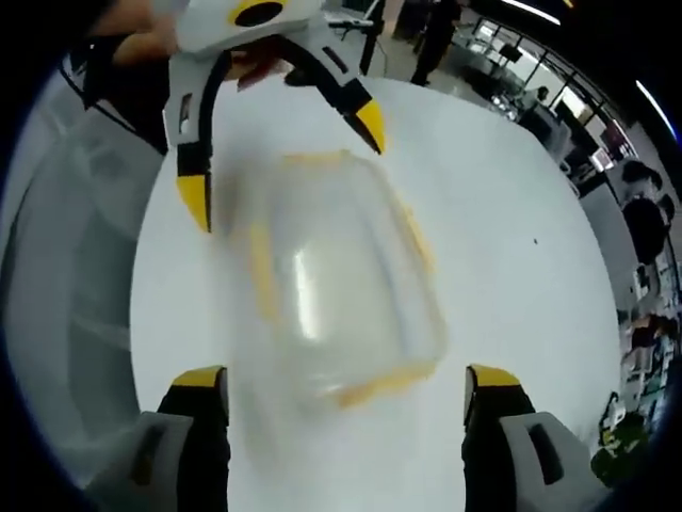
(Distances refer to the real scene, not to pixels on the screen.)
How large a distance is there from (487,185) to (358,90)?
12.16 inches

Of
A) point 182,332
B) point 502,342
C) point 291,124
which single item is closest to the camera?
point 182,332

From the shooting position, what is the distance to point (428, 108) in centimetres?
40.4

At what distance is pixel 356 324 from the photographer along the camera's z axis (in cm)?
19.5

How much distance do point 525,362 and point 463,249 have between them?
18.3 cm

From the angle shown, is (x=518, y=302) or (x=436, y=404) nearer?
(x=436, y=404)

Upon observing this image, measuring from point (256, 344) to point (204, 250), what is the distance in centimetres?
10.8

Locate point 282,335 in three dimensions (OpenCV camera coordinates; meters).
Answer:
(-0.052, 0.063, 0.181)

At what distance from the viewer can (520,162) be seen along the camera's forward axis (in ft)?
1.36

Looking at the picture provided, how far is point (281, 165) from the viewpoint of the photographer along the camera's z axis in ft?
0.83

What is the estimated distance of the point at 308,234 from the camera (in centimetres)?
22.2

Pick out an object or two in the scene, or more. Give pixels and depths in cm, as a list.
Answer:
- container [342,283]: 20.8 cm

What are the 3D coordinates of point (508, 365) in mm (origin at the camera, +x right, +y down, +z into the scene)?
(202, 127, 200)

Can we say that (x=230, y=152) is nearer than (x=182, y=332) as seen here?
No

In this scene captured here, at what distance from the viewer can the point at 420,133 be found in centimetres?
33.9

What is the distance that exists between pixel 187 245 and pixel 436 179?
330 millimetres

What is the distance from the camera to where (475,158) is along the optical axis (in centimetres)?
35.0

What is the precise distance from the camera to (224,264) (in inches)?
7.69
